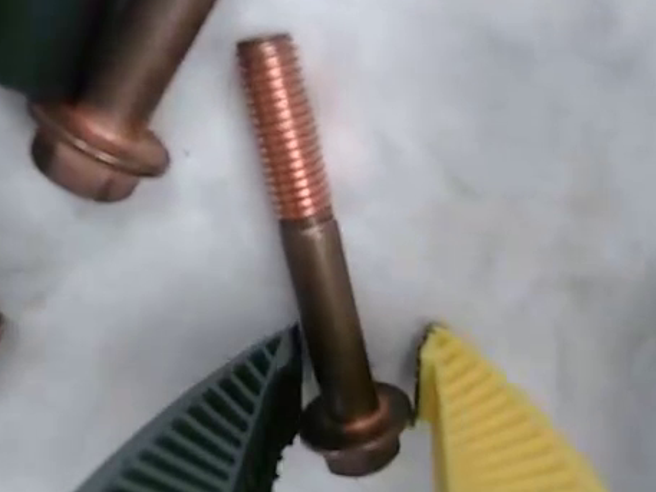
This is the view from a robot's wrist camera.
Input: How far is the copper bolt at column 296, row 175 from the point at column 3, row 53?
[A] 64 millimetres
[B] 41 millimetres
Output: [B]
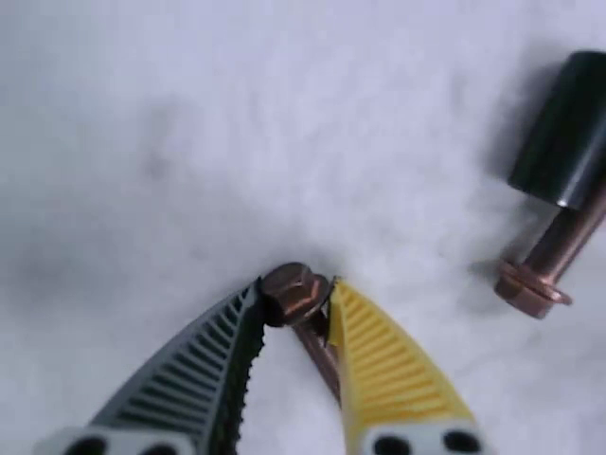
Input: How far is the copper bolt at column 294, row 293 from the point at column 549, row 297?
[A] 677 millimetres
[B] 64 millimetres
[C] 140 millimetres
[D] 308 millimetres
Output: [B]
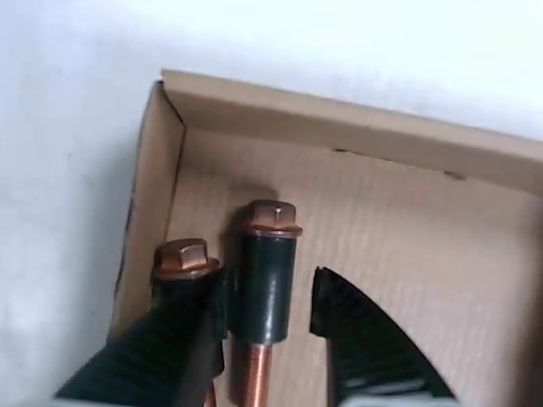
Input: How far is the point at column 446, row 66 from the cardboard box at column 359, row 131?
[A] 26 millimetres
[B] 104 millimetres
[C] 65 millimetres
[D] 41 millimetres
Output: [C]
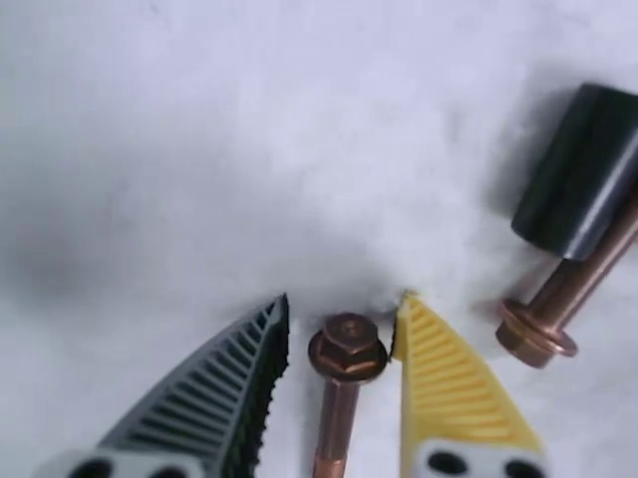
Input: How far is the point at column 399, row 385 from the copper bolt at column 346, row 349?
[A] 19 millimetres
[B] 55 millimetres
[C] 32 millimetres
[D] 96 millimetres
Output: [C]
